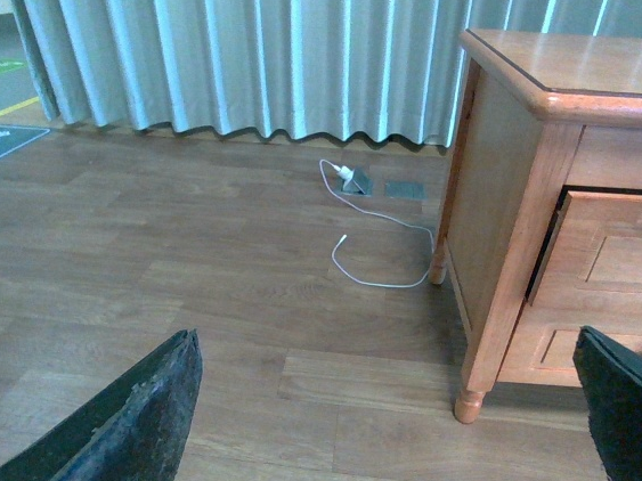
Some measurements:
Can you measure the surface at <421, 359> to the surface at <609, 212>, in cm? 44.7 centimeters
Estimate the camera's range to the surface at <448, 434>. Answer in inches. 26.8 inches
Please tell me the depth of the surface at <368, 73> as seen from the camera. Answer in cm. 162.0 centimeters
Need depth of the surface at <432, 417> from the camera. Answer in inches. 27.9 inches
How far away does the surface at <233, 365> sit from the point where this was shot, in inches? 31.8 inches
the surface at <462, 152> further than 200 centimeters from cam no
